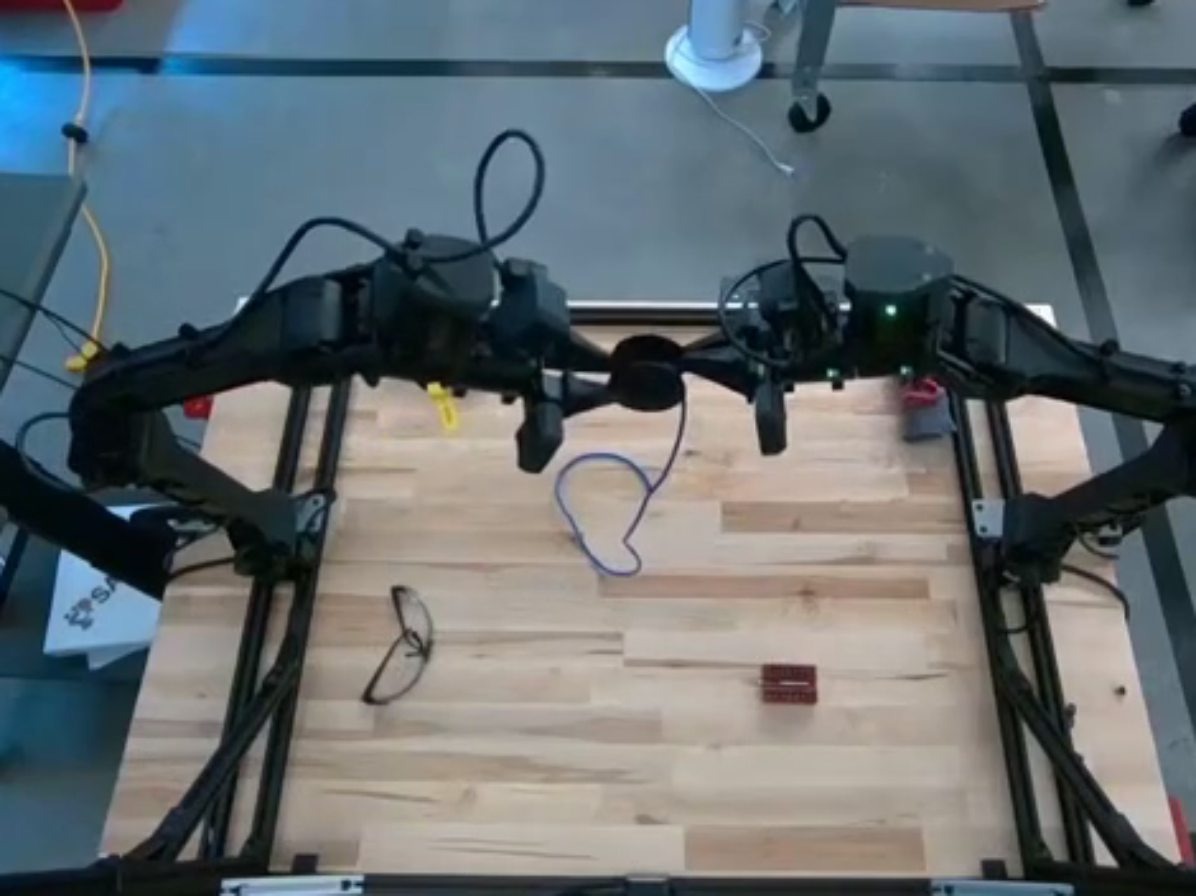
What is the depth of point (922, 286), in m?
0.577
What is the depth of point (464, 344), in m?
0.626
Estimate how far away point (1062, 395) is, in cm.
65.4
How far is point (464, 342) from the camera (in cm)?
62.6
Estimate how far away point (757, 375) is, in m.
0.674
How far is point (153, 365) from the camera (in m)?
0.613
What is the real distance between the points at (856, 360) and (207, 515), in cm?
66.4
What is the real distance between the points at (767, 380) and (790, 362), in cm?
4.1
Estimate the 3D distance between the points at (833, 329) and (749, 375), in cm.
7.7
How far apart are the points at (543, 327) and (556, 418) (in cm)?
7.0
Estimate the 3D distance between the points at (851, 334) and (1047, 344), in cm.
15.1
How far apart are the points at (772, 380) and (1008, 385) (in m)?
0.186
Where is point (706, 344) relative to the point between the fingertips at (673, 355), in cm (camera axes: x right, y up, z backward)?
2.8, 0.8, 1.2
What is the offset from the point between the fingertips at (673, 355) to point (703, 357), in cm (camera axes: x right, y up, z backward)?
2.5, -0.4, 2.1
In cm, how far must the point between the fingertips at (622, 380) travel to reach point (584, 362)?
3.7
